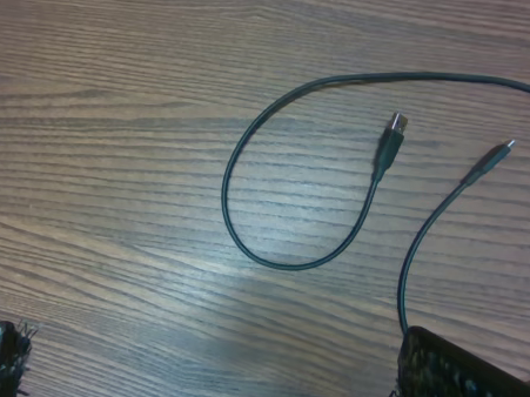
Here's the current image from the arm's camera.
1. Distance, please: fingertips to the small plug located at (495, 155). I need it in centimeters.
26.8 cm
